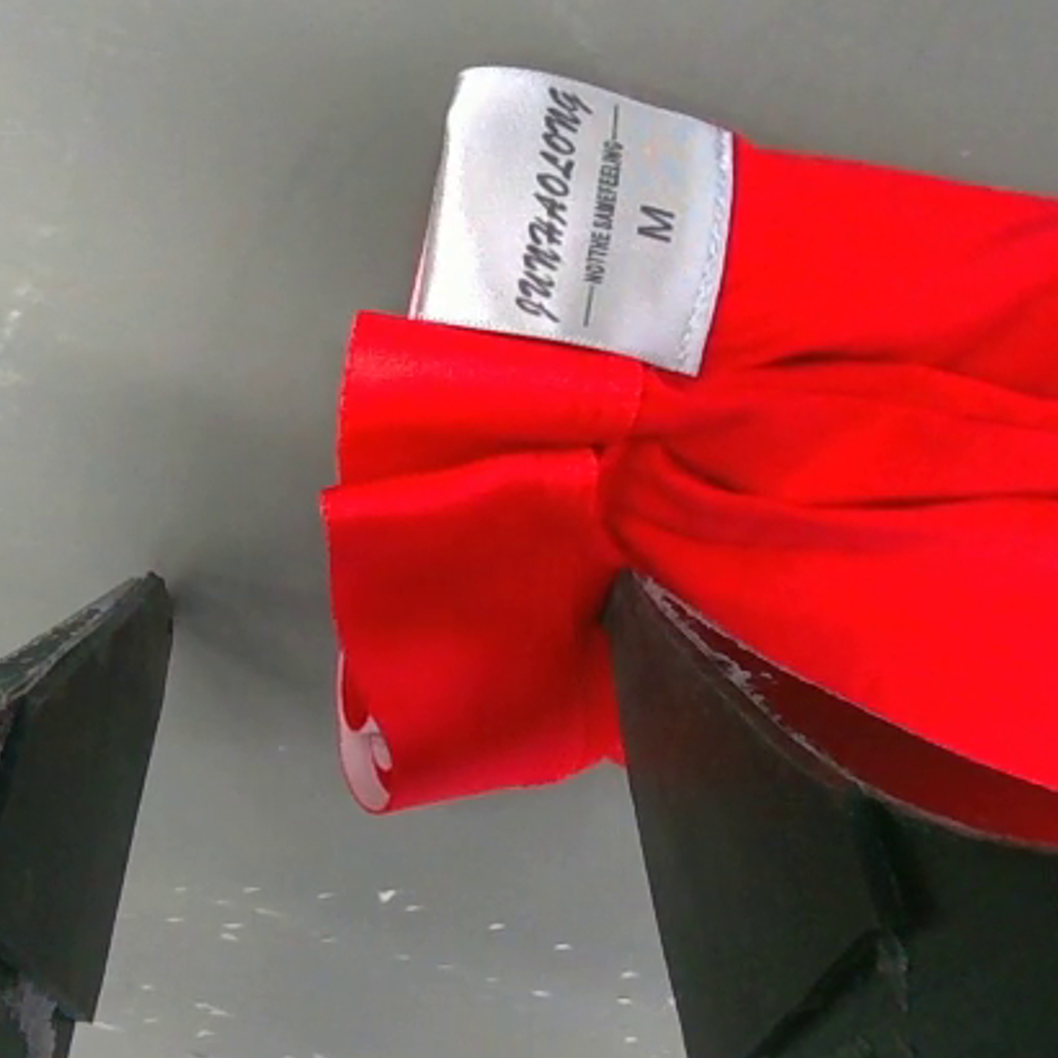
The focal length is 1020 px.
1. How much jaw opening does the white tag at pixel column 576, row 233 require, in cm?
I'd estimate 3.6 cm.
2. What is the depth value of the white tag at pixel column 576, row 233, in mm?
About 122 mm from the camera.
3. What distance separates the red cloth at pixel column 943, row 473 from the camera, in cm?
The red cloth at pixel column 943, row 473 sits about 13.4 cm away.
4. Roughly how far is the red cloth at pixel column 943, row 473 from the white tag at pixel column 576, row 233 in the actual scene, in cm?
About 6.0 cm.
